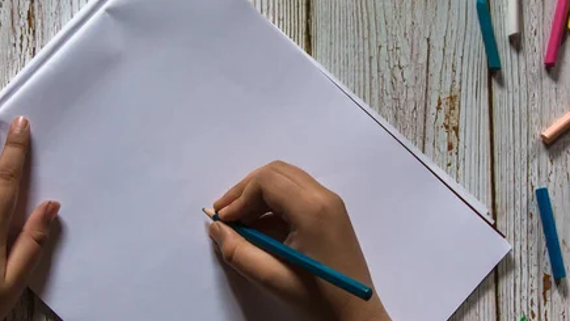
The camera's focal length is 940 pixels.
How long is the blue crayon at (551, 233) from one end to the other?
[1] 0.03 m
[2] 0.01 m
[3] 0.06 m
3
length the teal pencil at (298, 258) please
[1] 0.19 m
[2] 0.10 m
2
